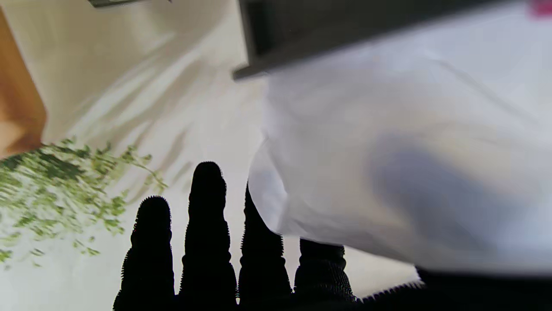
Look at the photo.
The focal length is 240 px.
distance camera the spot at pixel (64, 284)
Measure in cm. 23.6 centimetres.
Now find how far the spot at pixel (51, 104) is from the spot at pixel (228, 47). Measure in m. 0.189 metres.
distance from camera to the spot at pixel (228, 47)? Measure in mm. 282 millimetres.
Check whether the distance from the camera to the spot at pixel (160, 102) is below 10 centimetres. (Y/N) N.
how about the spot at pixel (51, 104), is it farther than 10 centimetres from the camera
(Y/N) Y.
